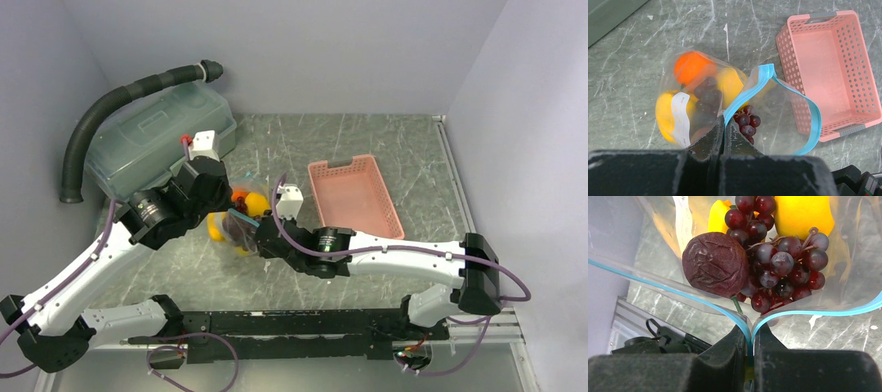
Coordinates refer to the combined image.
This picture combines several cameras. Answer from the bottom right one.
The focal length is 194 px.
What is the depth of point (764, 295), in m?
0.18
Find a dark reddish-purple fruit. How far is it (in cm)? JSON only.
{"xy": [714, 263], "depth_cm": 14.5}
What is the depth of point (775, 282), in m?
0.17
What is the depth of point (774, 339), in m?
0.10
